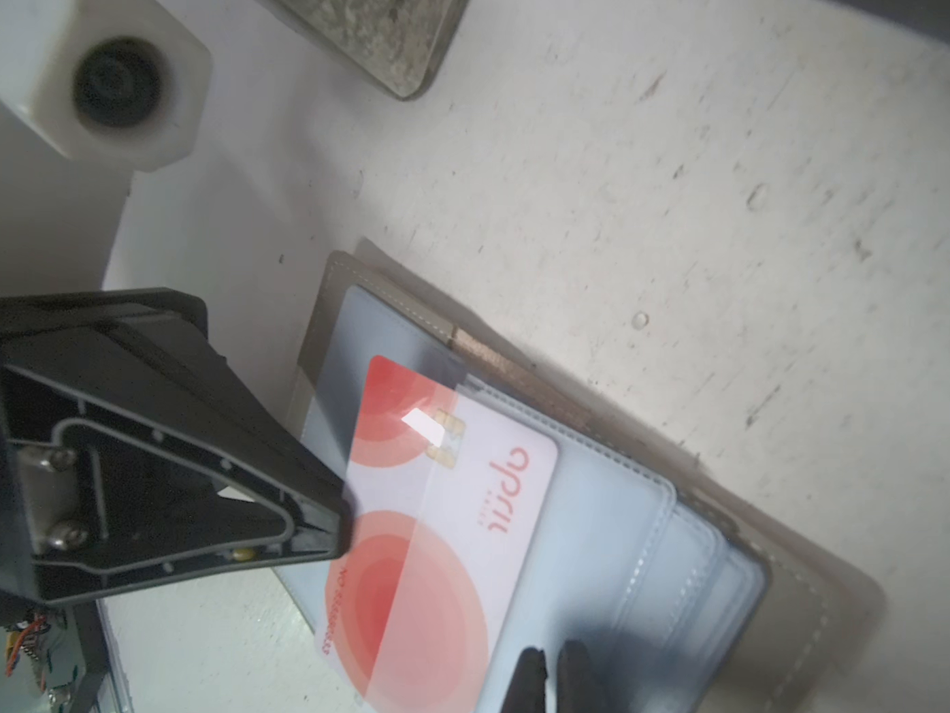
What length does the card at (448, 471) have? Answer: In real life, the card at (448, 471) is about 8.5 cm long.
